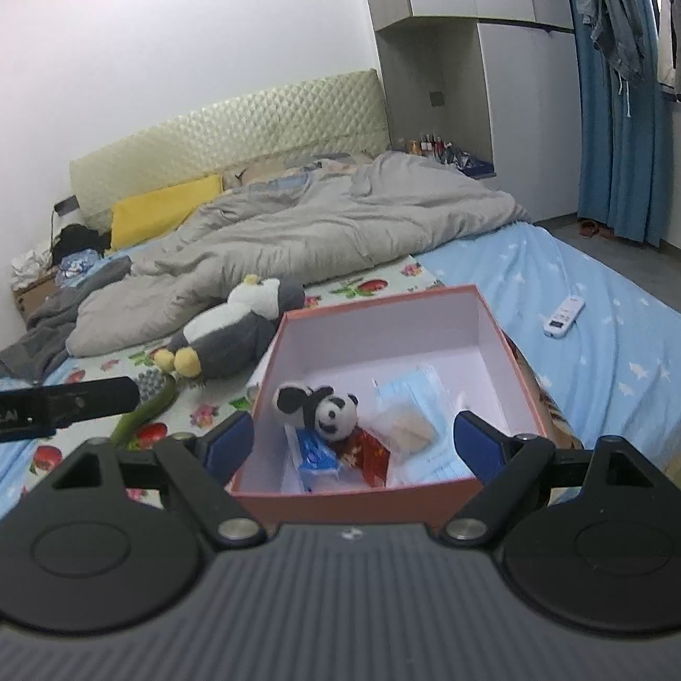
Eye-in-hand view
**Verify: width of the small panda plush at (317,410) > 11 centimeters?
1. No
2. Yes**
1. No

**how far is the small panda plush at (317,410) from the yellow pillow at (139,218) in real life
1. 172.6 centimeters
2. 98.6 centimeters**
1. 172.6 centimeters

**From the camera, how far is the small panda plush at (317,410)?
1. 44.8 centimeters
2. 65.4 centimeters
3. 95.5 centimeters**
1. 44.8 centimeters

